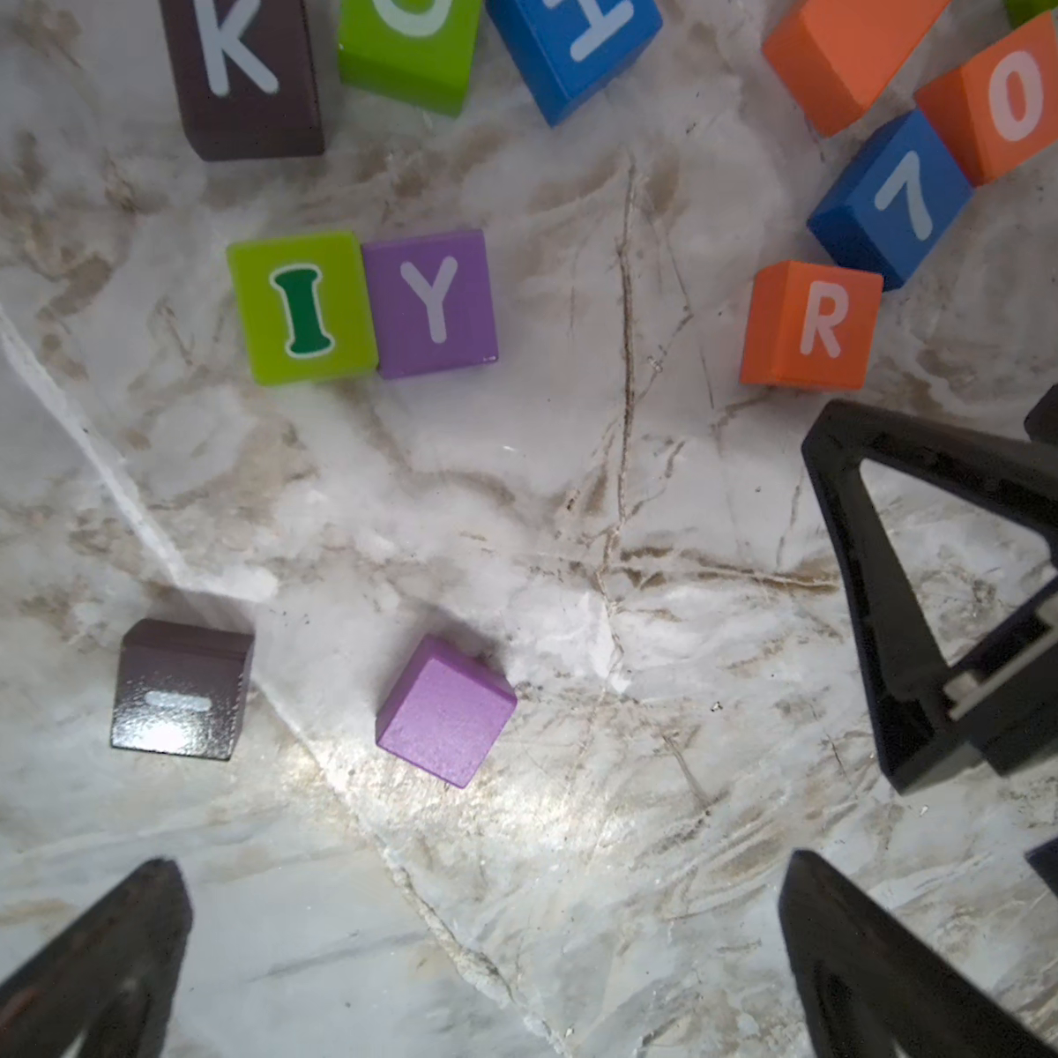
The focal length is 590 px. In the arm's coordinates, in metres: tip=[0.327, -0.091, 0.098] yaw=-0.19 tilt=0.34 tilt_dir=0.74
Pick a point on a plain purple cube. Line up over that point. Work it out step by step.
Plain purple cube: pixel (443, 711)
Where the gripper would land: (431, 693)
Offset right in the image ≈ 0.003 m
Offset up in the image ≈ -0.006 m
Image right, in the arm's axes = (cos(yaw), sin(yaw)) = (cos(-0.19), sin(-0.19)) = (0.982, -0.189)
Image up, in the arm's axes = (-sin(yaw), cos(yaw)) = (0.189, 0.982)
Move = offset right · image right + offset up · image up = 0.003 · (0.982, -0.189) + (-0.006) · (0.189, 0.982) = (0.002, -0.006) m
Target = tip + move = (0.327, -0.091) + (0.002, -0.006) = (0.329, -0.097) m
Distance to move = √(0.002² + (-0.006)²) = 0.006 m
Lined up before moving (within 0.02 m)? 0.006 < 0.02, so yes
